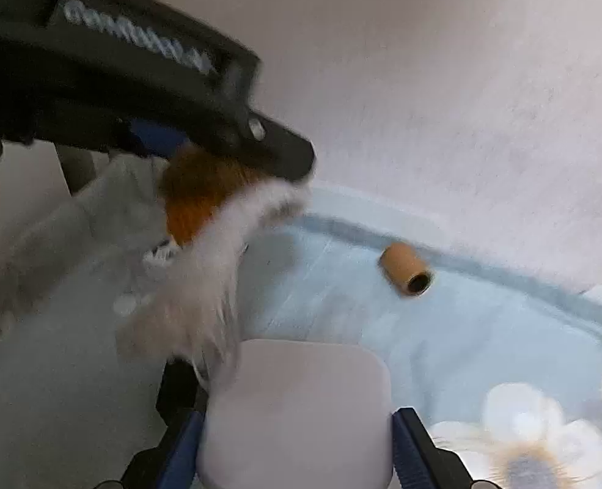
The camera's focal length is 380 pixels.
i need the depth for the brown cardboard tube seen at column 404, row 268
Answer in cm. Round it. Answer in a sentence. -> The brown cardboard tube seen at column 404, row 268 has a depth from the camera of 24cm.
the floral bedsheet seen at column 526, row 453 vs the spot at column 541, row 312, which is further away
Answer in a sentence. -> Depth comparison of the floral bedsheet seen at column 526, row 453 and the spot at column 541, row 312: the farther is the spot at column 541, row 312.
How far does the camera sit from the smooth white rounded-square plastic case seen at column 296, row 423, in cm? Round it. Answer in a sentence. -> The depth of the smooth white rounded-square plastic case seen at column 296, row 423 is 11cm.
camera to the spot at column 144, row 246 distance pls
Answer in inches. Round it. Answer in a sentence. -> From where the picture was taken, the spot at column 144, row 246 is about 12in away.
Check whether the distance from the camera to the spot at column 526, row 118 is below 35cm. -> yes
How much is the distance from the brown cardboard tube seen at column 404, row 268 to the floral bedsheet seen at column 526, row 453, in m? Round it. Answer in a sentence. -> Taking depth into account, the brown cardboard tube seen at column 404, row 268 and the floral bedsheet seen at column 526, row 453 are 0.14m apart.
